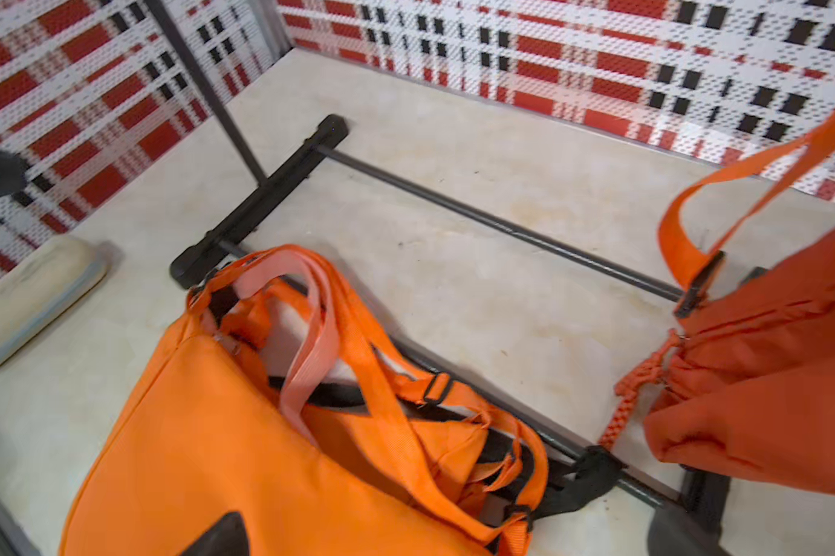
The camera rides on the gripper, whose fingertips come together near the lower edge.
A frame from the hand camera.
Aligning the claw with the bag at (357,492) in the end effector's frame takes 61 mm left and 156 mm down.
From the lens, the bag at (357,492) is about 294 mm away.
